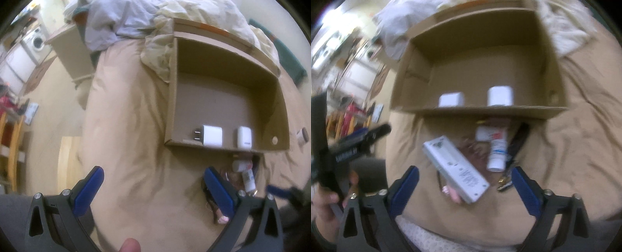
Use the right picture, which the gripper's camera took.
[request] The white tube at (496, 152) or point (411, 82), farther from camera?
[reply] It would be point (411, 82).
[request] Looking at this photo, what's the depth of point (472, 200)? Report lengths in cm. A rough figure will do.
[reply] I'd say 15 cm.
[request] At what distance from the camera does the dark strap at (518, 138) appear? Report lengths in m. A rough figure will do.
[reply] Depth: 0.18 m.
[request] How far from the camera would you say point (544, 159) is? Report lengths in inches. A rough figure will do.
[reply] Around 6 in.
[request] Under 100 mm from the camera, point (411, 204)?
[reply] no
